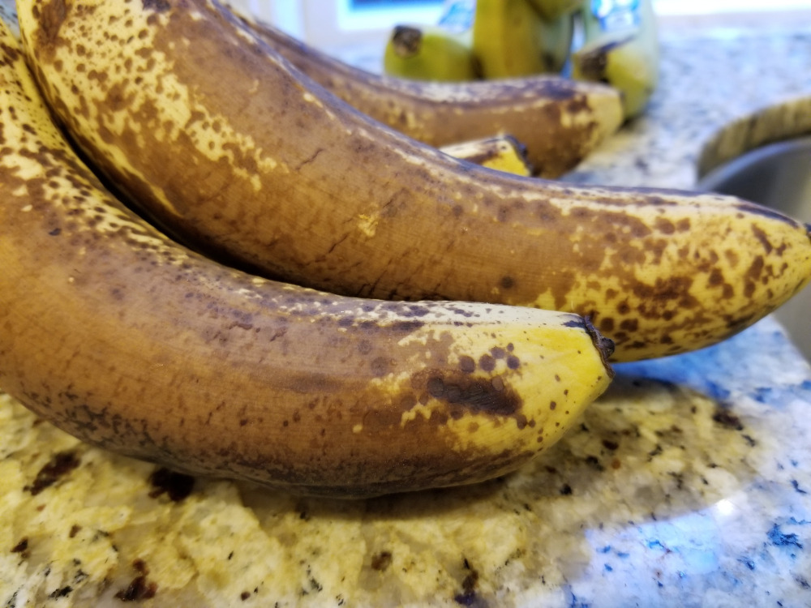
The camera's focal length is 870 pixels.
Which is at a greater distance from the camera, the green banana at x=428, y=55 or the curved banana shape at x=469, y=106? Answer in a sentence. Of the green banana at x=428, y=55 and the curved banana shape at x=469, y=106, the one sitting further away is the green banana.
